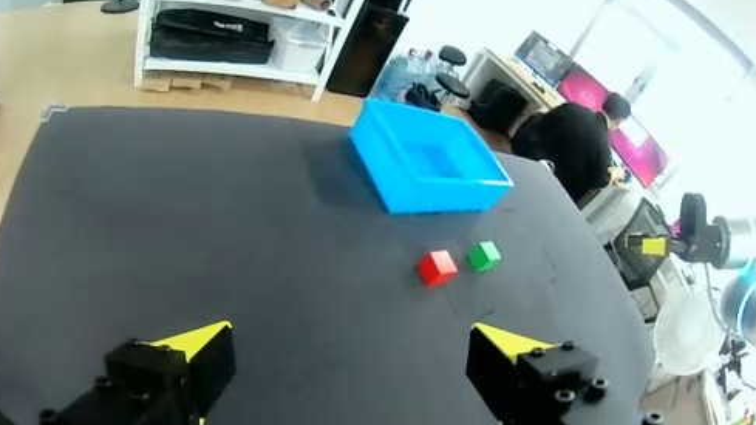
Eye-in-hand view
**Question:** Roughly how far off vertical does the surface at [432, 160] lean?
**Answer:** 88 degrees.

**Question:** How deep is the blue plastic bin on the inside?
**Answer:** 6 cm.

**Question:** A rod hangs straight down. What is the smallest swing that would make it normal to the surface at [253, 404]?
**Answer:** 0 degrees.

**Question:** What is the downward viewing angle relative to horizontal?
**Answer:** 39 degrees.

